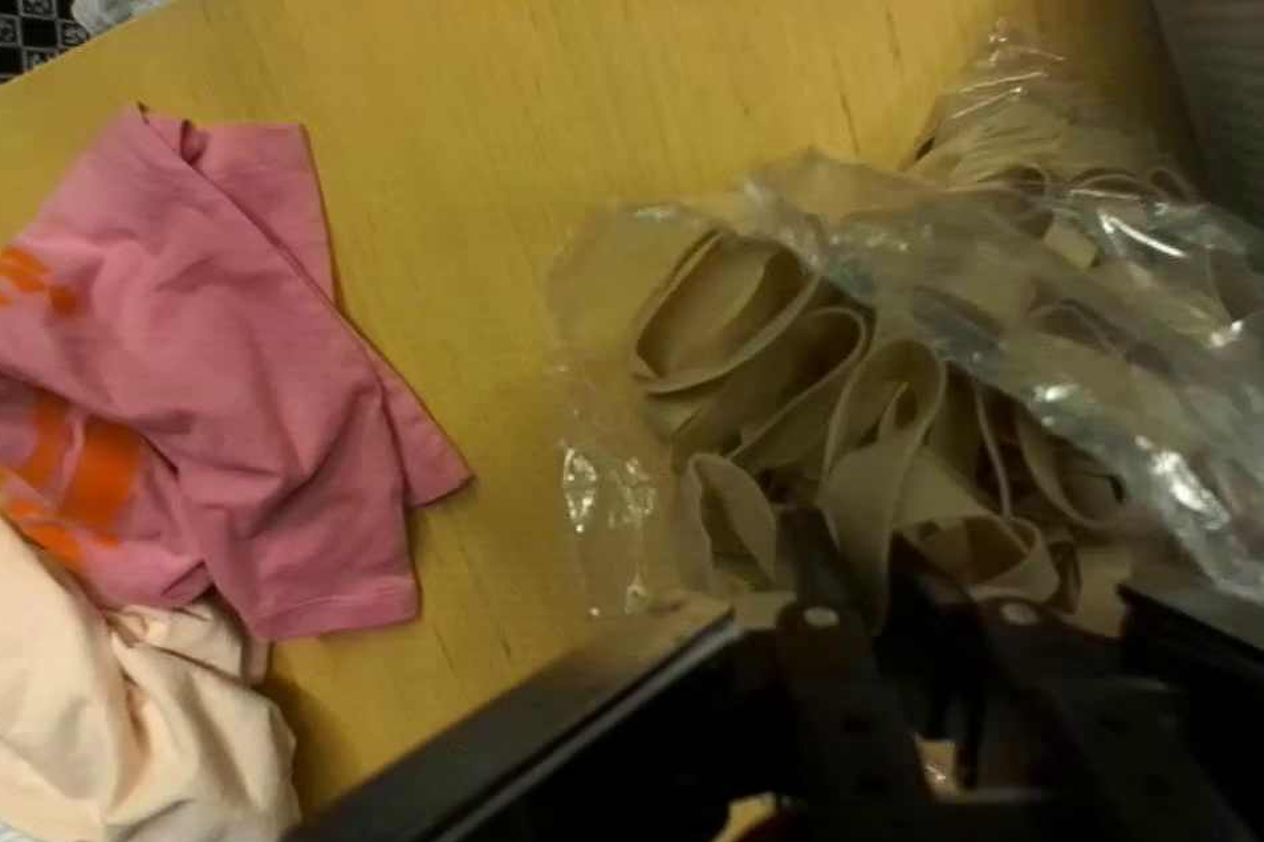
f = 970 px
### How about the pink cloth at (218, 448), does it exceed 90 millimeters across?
Yes

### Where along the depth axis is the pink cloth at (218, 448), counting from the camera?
The depth is 367 millimeters.

